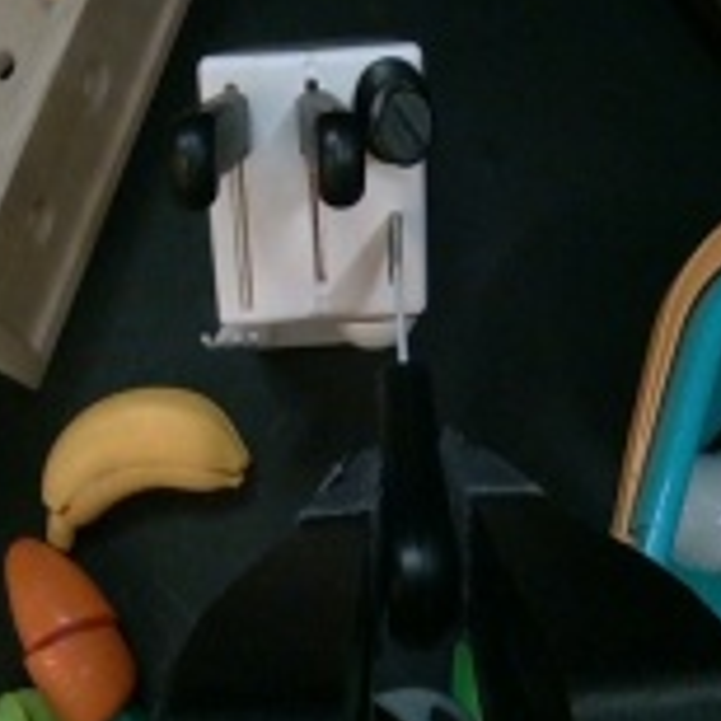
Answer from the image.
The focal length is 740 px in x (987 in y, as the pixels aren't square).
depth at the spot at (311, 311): 23.1 centimetres
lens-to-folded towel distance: not in the image
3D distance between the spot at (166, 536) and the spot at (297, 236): 14.3 centimetres
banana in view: yep
